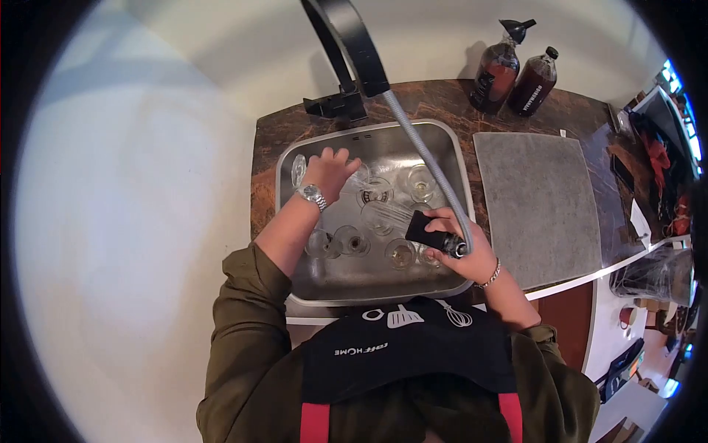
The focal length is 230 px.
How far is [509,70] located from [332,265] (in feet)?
2.298

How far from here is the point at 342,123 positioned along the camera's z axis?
0.549 meters

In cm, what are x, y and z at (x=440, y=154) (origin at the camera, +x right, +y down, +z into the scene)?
(21.3, -21.0, 57.8)

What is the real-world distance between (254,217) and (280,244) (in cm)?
31.0

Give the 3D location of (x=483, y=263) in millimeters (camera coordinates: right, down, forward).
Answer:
(174, 49, 293)

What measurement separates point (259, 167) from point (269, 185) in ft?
0.241

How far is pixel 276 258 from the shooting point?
1.025 feet

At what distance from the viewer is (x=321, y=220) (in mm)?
676

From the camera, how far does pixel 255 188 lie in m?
0.575

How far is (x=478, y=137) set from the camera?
1.541 ft

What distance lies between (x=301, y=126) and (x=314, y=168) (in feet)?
0.863

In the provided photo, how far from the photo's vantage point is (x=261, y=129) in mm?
602

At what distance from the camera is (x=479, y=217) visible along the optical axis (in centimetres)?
46.0

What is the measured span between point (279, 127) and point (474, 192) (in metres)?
0.554

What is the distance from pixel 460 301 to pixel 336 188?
14.35 inches

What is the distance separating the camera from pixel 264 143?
1.937 feet

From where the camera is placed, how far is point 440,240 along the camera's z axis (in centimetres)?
30.6

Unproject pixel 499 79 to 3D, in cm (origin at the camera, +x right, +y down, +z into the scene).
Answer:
(29.9, -33.0, 34.7)
